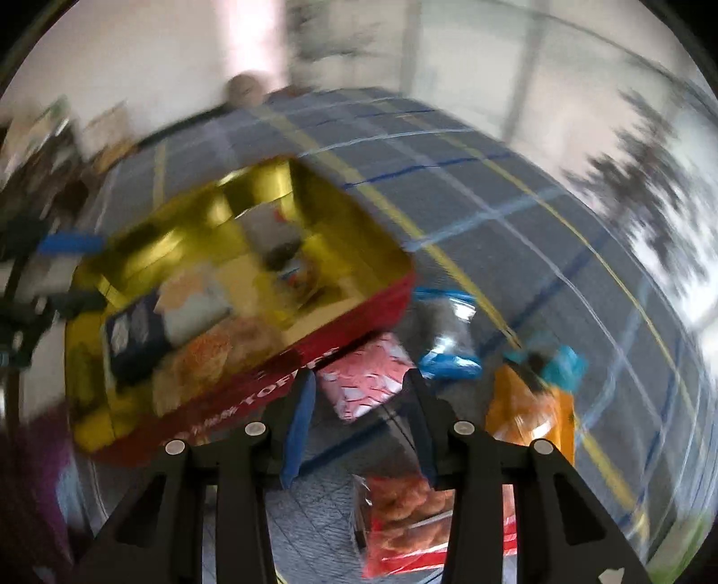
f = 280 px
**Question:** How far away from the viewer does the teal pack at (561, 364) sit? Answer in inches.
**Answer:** From the lens, the teal pack at (561, 364) is about 5.7 inches away.

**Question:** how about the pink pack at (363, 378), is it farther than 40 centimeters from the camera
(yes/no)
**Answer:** No.

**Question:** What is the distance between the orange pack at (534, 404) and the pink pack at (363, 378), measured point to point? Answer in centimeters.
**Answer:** The vector from the orange pack at (534, 404) to the pink pack at (363, 378) has a length of 10.2 centimeters.

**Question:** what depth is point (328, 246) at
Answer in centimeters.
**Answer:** The range from the camera to point (328, 246) is 21.9 centimeters.

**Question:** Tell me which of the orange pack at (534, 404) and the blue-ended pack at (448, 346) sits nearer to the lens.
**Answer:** Measured from the camera, the closer of the orange pack at (534, 404) and the blue-ended pack at (448, 346) is the orange pack.

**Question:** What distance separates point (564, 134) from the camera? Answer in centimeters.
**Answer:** Measured from the camera, point (564, 134) is 55.4 centimeters away.

